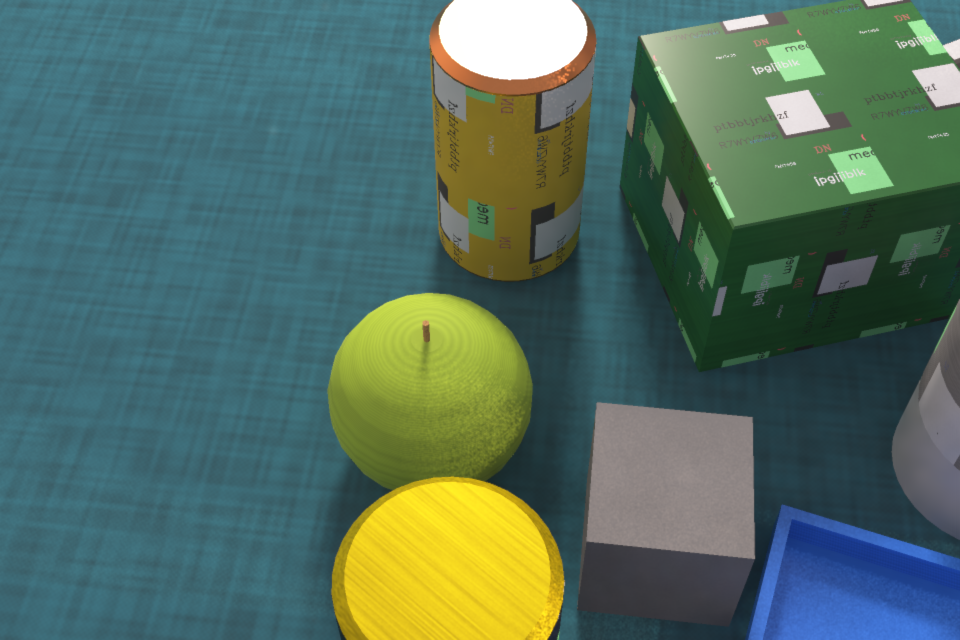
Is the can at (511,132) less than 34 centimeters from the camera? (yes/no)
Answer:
no
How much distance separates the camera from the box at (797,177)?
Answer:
47.5 centimeters
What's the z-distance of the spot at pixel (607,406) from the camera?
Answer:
45.8 centimeters
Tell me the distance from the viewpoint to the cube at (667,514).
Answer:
43.1 centimeters
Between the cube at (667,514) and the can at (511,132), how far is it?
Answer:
16.1 centimeters
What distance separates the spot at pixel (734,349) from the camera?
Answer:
52.8 centimeters
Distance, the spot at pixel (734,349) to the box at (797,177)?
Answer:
8.6 centimeters
